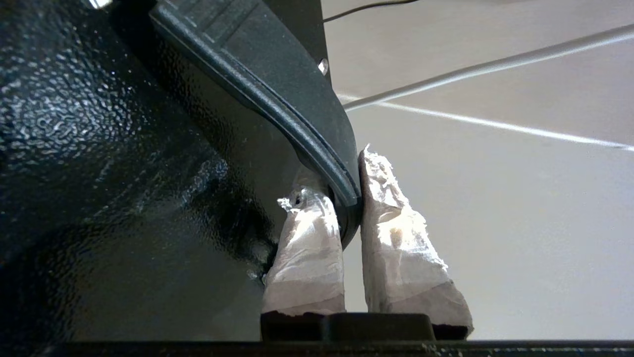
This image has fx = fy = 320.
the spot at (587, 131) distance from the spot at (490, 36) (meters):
0.216
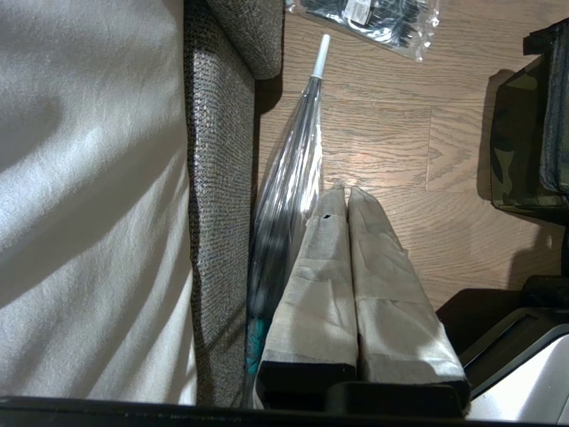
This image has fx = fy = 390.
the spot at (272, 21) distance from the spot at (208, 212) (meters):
0.202
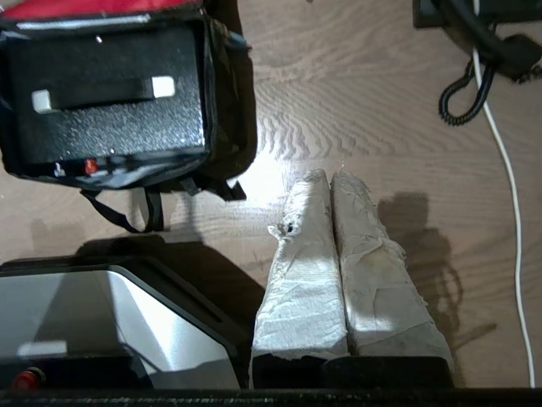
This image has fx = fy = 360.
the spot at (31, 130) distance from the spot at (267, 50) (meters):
0.380
